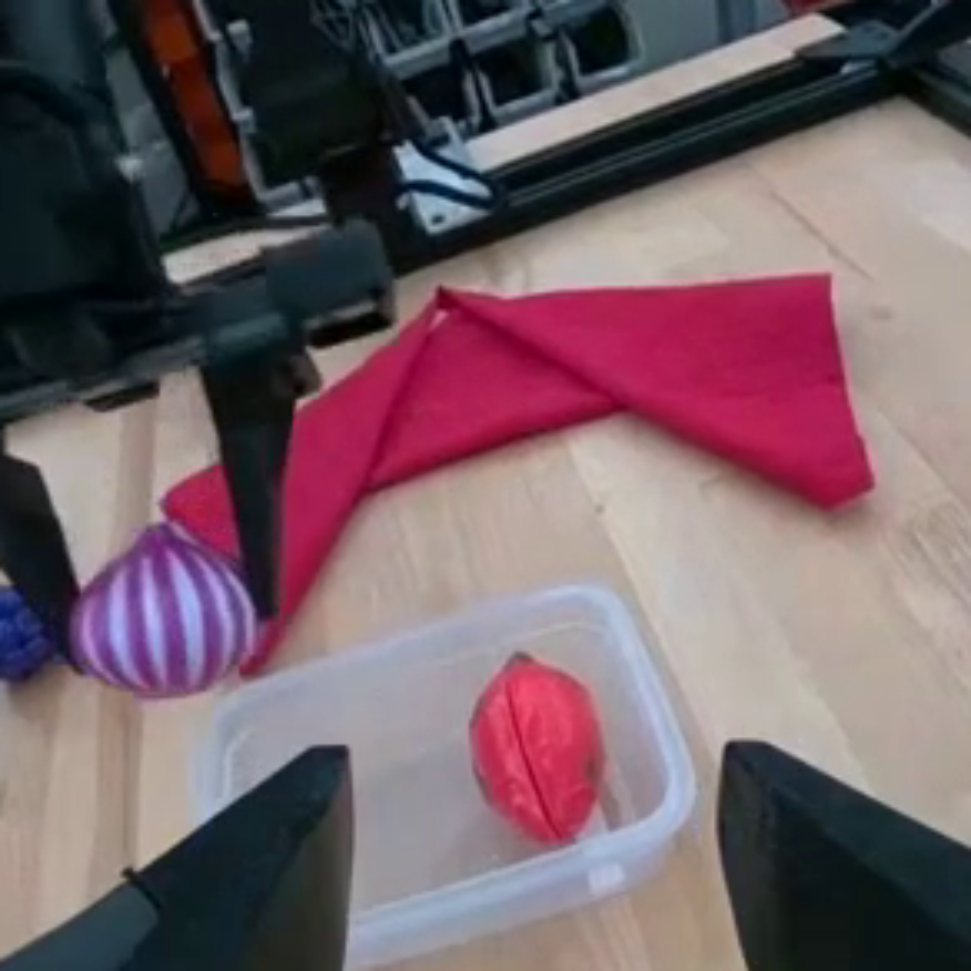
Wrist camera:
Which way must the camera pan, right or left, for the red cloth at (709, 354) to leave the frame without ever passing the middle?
Left
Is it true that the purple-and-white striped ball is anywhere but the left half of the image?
No
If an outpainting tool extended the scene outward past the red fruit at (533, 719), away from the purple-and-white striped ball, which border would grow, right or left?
Right
